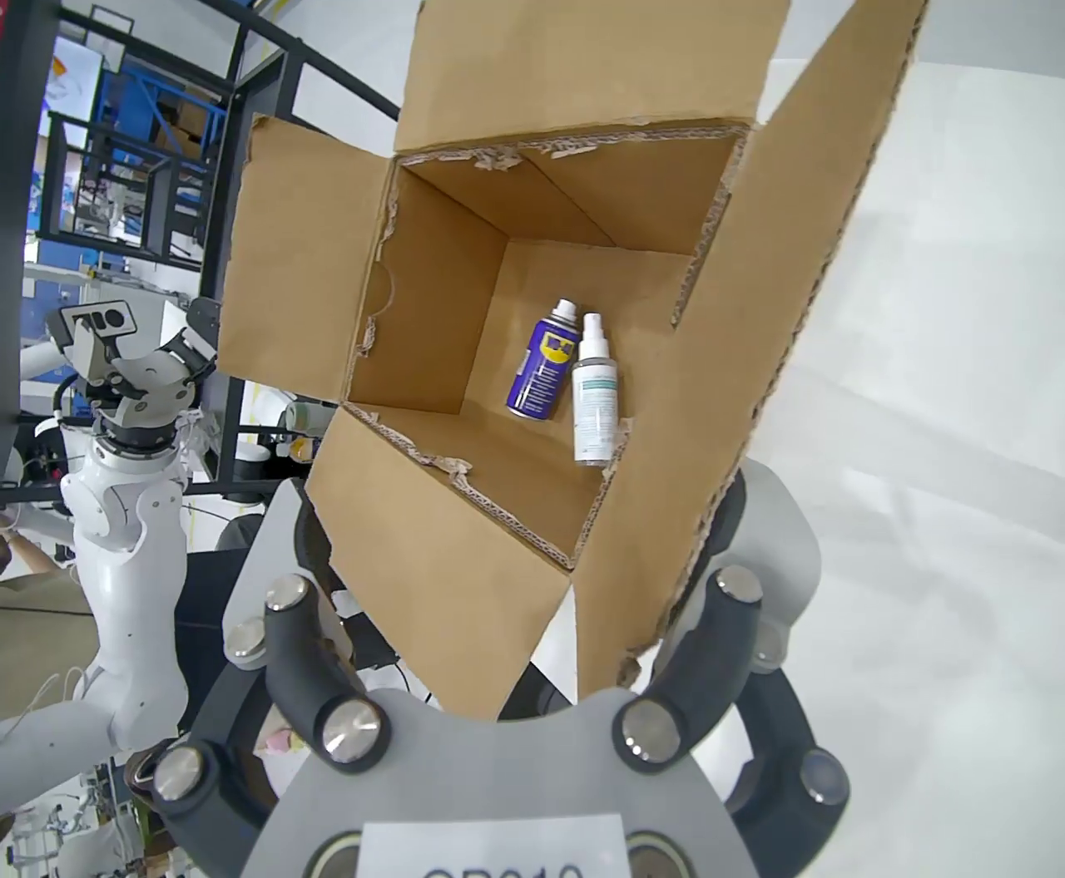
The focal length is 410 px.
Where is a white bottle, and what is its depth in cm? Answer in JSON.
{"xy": [593, 373], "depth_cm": 35.5}
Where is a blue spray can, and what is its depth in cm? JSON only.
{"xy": [552, 346], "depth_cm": 38.9}
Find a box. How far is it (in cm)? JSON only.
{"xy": [582, 150], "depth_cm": 23.0}
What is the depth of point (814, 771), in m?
0.063
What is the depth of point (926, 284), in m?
0.245
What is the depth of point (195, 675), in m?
0.581
